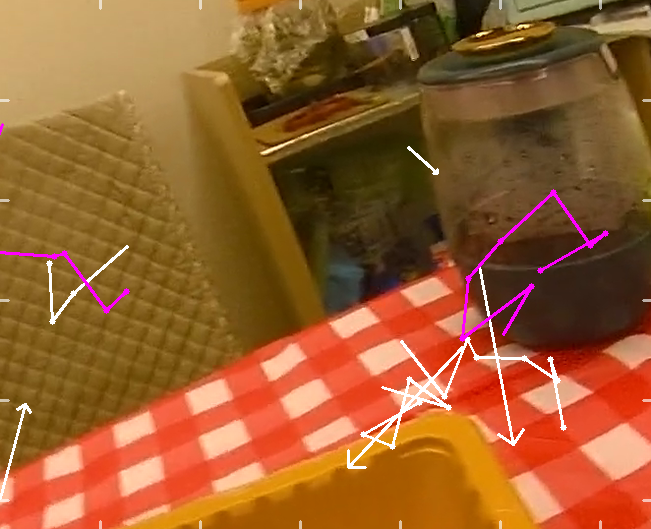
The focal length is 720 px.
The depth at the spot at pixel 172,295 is 104.4 cm.
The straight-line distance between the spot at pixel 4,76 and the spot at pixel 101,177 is 31.1 cm.
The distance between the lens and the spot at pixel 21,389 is 99.9 cm.
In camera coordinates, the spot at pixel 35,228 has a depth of 98.1 cm.
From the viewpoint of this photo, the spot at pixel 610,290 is 36.7 cm away.
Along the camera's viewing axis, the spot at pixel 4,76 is 111.4 cm out.
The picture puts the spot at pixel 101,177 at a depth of 99.8 cm.
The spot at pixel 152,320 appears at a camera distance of 104.2 cm.
